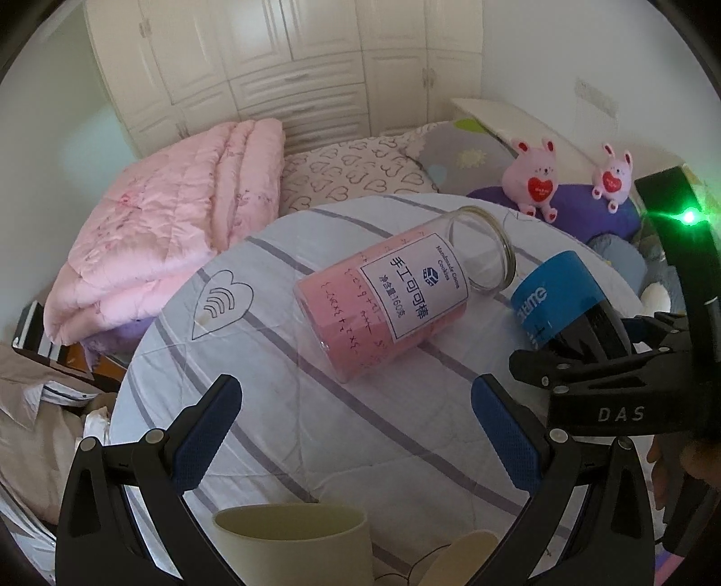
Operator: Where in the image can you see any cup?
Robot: (559, 307)
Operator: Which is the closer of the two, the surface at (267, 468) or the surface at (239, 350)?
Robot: The surface at (267, 468)
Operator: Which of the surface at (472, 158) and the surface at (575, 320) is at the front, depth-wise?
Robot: The surface at (575, 320)
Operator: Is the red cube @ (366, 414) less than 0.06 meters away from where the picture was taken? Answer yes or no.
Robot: I'd need a view that shows the red cube, and this one doesn't.
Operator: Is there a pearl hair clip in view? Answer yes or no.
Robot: No
